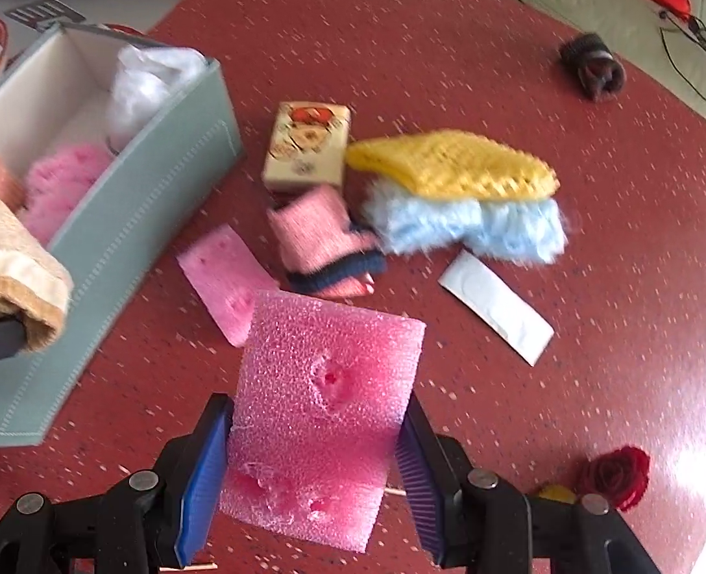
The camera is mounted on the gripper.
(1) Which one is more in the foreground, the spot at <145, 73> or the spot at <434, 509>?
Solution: the spot at <434, 509>
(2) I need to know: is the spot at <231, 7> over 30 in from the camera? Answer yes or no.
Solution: no
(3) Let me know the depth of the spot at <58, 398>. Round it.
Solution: about 9 in
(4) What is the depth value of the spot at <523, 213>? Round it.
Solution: about 9 in
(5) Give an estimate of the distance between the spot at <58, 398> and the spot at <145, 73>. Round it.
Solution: about 9 in
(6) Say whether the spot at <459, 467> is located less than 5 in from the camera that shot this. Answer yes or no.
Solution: yes
